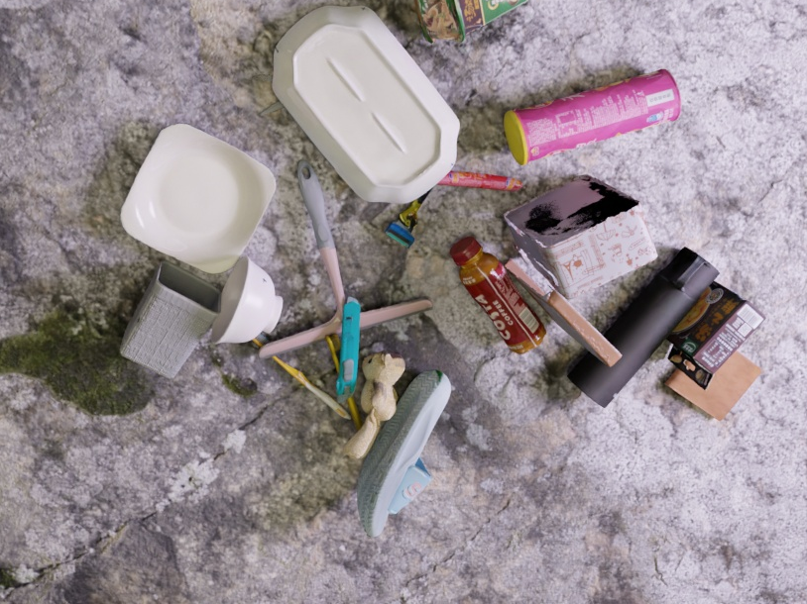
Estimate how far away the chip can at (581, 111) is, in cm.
116.0
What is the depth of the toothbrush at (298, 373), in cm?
124.7
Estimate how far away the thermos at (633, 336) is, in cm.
124.7
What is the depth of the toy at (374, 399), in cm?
123.4
